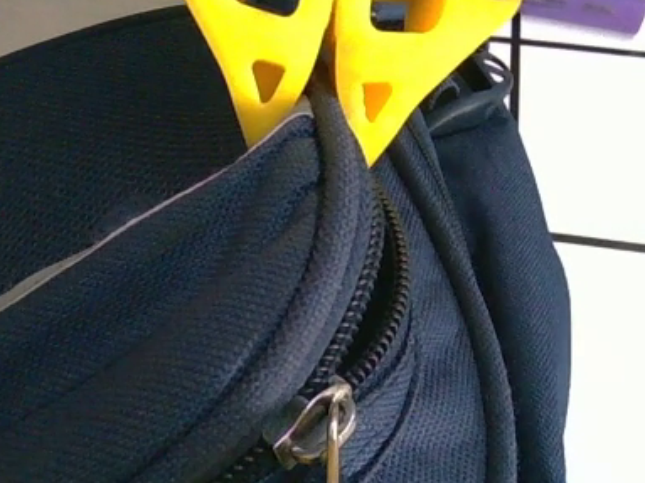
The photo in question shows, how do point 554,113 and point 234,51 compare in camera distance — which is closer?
point 234,51

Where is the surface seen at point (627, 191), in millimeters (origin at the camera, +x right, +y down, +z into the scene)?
(115, -19, 254)

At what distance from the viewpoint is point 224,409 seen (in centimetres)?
8.1

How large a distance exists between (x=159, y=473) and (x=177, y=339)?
1.8 cm

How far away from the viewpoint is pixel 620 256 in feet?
0.783

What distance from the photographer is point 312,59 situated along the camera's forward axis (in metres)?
0.098

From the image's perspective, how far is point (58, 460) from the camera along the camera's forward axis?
0.081 meters

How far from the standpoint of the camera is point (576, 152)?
265mm

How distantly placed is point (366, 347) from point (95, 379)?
39 mm

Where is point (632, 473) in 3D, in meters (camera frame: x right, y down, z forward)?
(0.094, 0.070, 0.196)

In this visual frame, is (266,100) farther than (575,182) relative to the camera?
No

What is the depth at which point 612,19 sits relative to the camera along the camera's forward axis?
0.298 m

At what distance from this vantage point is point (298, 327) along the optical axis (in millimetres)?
87

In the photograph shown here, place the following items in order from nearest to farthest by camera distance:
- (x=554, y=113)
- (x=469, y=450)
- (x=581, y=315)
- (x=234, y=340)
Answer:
(x=234, y=340), (x=469, y=450), (x=581, y=315), (x=554, y=113)

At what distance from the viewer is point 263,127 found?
0.104 m

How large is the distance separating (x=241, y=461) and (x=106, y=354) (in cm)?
2.5

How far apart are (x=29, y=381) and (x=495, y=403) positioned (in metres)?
0.079

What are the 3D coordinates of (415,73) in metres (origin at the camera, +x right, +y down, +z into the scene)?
(0.013, -0.024, 0.100)

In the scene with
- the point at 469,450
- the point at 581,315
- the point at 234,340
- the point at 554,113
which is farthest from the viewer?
the point at 554,113

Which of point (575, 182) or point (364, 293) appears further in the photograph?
point (575, 182)

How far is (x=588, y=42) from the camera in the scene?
0.979 feet

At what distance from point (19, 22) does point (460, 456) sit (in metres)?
0.170
